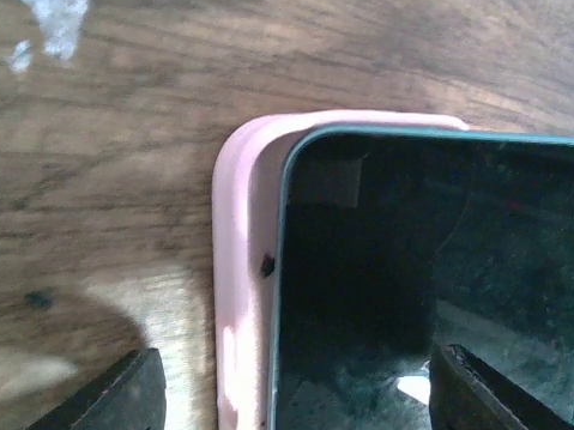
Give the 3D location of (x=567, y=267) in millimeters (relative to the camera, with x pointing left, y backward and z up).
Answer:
(-77, -128, -15)

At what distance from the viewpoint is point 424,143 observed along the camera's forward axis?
105 millimetres

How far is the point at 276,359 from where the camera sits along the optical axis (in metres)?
0.102

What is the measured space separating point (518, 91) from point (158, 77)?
0.127 m

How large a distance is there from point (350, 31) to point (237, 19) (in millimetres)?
31

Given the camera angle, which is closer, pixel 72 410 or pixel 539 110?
pixel 72 410

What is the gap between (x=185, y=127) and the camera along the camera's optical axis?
9.2cm

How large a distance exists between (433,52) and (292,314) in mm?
82

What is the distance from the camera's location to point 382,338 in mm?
112

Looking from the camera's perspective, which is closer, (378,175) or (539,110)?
(378,175)

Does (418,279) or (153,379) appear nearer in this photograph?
(153,379)

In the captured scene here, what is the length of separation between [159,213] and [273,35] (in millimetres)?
44

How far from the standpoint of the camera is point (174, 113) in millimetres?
90

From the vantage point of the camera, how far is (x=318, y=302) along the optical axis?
0.337 feet

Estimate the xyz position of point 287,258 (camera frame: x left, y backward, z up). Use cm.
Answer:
(0.0, -9.7, -0.9)

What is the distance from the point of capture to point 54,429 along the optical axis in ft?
0.204

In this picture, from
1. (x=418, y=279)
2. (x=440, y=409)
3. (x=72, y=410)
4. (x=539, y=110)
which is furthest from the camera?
(x=539, y=110)

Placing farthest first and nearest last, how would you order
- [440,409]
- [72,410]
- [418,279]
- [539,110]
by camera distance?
[539,110] → [418,279] → [440,409] → [72,410]

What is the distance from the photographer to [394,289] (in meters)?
0.110

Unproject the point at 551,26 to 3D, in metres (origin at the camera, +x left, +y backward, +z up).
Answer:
(-0.094, -0.163, 0.067)

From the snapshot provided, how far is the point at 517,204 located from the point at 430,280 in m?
0.030

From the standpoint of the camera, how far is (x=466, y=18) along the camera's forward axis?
0.134 m

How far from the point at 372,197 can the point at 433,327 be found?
0.040 m
